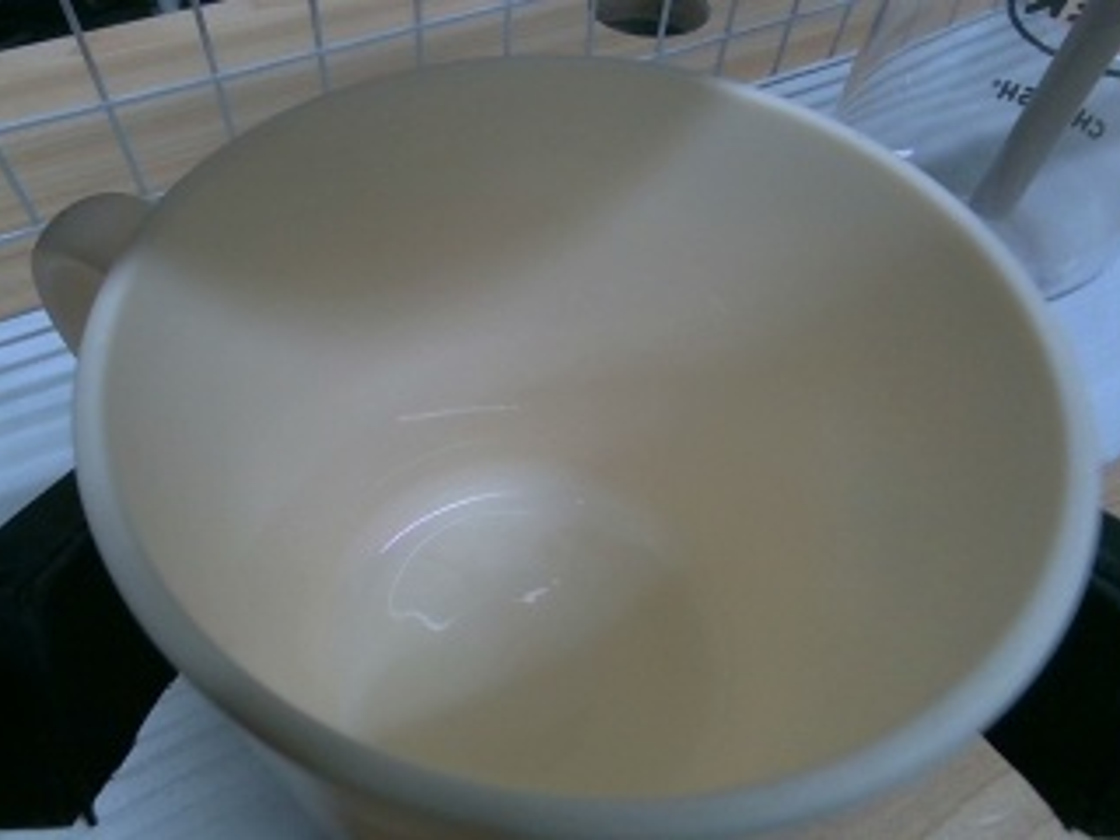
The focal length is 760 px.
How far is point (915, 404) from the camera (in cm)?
8.1
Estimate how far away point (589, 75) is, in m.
0.087
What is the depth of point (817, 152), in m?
0.084
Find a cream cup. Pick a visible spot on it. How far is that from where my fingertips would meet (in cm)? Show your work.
Where the fingertips would meet: pixel (523, 471), depth ~ 11.4 cm
Cream cup: pixel (593, 456), depth ~ 12.3 cm
Forward = object depth - fingertip depth = 12.3 - 11.4 = 0.9 cm
Right of the fingertips ~ 1.2 cm
Down from the fingertips ~ -0.2 cm
Total distance = sqrt(forward**2 + right**2 + down**2) = sqrt(0.9**2 + 1.2**2 + (-0.2)**2) = 1.5 cm
